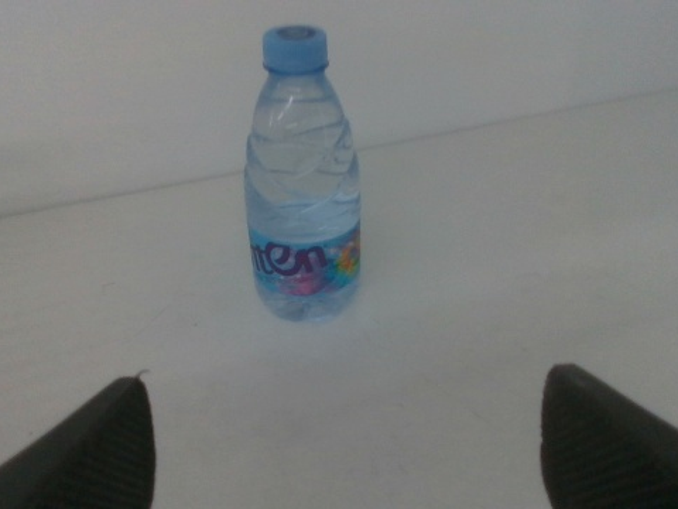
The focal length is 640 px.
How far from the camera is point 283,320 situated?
0.402 m

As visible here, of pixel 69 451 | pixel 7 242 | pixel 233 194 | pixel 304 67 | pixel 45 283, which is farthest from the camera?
pixel 233 194

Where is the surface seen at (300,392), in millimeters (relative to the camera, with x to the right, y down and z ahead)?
(-21, 76, 352)

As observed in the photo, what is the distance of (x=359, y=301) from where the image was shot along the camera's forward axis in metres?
0.417

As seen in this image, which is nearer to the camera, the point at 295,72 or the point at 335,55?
the point at 295,72

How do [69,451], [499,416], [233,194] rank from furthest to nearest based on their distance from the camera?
[233,194]
[499,416]
[69,451]

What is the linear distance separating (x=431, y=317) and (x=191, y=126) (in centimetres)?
25.1

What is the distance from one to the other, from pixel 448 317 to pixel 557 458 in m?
0.293

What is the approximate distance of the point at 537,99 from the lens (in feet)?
2.029

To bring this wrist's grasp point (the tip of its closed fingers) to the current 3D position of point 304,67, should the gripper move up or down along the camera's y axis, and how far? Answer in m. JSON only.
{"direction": "up", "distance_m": 0.118}

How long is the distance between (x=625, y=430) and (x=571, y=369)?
0.025 metres

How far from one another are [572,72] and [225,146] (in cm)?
33.7

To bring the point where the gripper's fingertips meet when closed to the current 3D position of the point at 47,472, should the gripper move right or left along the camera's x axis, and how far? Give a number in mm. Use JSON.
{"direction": "left", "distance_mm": 39}

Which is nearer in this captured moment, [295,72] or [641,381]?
[295,72]

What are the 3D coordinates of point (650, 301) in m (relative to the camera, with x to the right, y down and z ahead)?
(0.198, 0.030, 0.411)

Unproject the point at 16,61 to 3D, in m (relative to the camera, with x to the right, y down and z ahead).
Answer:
(-0.221, -0.132, 0.439)

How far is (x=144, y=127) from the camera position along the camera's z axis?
19.62 inches

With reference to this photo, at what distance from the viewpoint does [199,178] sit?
0.542m

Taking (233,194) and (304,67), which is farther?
(233,194)

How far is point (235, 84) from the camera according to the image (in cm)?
50.4

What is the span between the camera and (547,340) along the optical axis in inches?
15.09

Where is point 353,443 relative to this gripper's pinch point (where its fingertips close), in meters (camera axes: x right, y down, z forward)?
(0.005, 0.066, 0.204)

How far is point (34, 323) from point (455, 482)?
0.275m

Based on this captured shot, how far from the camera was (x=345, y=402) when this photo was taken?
345 mm

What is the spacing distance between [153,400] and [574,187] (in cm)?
37.6

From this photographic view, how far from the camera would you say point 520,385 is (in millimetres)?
353

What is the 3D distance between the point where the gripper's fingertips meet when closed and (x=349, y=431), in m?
0.219
